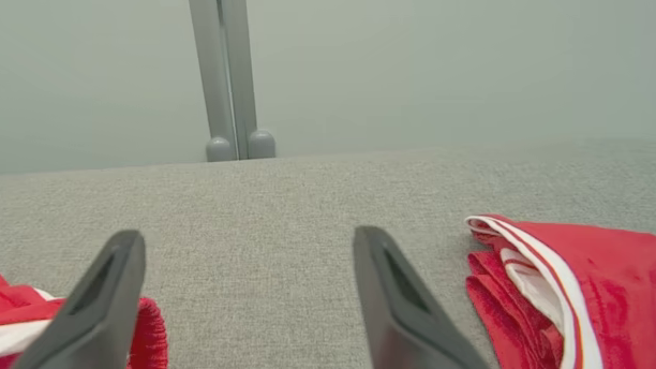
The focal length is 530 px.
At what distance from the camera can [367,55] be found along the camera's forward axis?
2.395 feet

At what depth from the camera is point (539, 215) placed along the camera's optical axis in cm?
35.8

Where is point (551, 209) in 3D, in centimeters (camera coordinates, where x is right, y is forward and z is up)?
(13.9, 36.4, -1.7)

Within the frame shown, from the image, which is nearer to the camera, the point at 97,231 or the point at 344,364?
the point at 344,364

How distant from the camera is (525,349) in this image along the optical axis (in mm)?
249

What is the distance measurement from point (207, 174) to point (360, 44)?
374mm

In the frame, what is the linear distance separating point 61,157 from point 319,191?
20.76 inches

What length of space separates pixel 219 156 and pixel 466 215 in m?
0.472

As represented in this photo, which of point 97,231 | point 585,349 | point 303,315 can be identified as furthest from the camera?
point 97,231

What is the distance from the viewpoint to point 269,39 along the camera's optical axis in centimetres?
70.3

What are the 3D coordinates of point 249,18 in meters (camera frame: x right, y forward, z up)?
(-0.102, 0.687, 0.215)

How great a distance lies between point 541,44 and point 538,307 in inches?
23.32

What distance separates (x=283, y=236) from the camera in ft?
1.084

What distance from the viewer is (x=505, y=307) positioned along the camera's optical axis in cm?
26.2

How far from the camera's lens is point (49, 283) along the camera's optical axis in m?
0.287

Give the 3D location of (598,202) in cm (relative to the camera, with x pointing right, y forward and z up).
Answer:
(17.2, 37.5, -1.2)

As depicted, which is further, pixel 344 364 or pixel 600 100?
pixel 600 100

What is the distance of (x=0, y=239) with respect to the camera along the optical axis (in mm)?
330

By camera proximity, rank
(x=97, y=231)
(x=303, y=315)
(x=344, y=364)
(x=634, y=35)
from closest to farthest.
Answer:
(x=344, y=364) → (x=303, y=315) → (x=97, y=231) → (x=634, y=35)

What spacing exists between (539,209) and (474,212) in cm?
4.1

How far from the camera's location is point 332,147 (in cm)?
78.9

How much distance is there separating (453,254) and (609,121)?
60.9 cm
